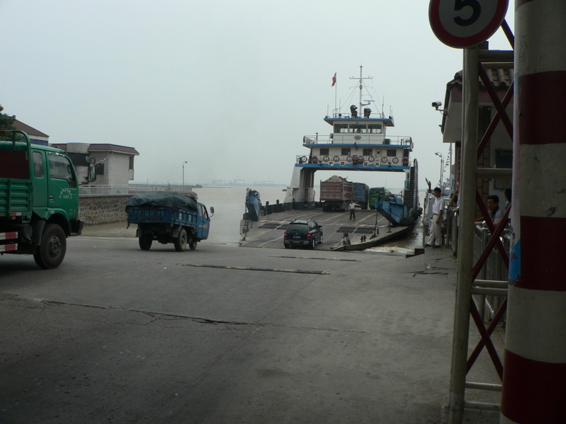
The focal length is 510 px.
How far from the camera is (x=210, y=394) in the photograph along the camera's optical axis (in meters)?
4.39

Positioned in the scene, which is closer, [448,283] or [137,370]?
[137,370]

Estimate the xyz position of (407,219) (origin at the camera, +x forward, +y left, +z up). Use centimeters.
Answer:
(3541, -858, -49)

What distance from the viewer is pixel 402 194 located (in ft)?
183

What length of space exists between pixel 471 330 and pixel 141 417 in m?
4.06

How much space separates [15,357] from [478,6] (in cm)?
523

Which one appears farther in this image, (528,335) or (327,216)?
(327,216)

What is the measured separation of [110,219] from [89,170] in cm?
3387

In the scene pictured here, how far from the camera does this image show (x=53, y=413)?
3996 millimetres

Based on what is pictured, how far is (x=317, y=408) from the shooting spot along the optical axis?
13.5ft

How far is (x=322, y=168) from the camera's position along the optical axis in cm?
5216

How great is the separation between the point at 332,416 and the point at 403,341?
2177 millimetres

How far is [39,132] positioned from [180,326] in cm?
5801

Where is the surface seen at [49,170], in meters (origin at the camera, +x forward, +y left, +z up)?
(10.96, 4.98, 0.89)

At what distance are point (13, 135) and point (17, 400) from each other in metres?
7.40

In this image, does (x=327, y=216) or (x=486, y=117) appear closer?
(x=486, y=117)

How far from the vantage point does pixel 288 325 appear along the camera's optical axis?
6.55 metres

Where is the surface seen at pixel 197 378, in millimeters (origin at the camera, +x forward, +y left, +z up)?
(4756, 792, -1539)

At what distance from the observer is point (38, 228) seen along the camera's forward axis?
1039 centimetres

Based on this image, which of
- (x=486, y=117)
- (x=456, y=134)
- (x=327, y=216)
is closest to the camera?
(x=486, y=117)

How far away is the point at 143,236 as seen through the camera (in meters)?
18.1

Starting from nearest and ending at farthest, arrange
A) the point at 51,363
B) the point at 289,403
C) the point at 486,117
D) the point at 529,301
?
the point at 529,301, the point at 289,403, the point at 51,363, the point at 486,117

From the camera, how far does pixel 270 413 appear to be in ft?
13.2
